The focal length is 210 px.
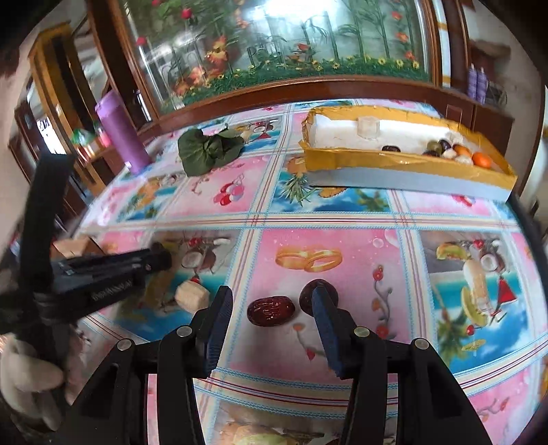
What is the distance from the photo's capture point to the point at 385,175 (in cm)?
18.4

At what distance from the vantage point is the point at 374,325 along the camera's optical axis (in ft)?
0.403

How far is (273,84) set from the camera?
3.039ft

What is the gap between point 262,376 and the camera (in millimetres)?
118

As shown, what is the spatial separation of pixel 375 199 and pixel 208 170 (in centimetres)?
24.7

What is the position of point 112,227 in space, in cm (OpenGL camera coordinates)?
(-27.7, 1.6, -29.2)

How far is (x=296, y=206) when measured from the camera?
0.213 m

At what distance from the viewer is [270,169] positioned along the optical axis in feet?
0.895

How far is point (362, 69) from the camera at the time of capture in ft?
2.616

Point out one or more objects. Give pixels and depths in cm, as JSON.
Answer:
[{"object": "red date", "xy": [270, 310], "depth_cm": 13.6}, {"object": "gold-edged foam tray", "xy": [404, 161], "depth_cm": 16.2}]

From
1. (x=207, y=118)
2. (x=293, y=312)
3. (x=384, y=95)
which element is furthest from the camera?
(x=207, y=118)

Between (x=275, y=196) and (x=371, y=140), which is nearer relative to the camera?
(x=275, y=196)

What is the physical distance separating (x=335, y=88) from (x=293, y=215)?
1.064 metres

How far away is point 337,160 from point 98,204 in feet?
1.741

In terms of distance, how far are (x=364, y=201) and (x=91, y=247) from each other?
14.17 inches

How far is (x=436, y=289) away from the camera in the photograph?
0.401 ft

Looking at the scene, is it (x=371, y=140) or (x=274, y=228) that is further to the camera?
(x=371, y=140)

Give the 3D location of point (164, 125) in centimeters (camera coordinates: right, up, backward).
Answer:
(-74.6, 77.4, -118.6)
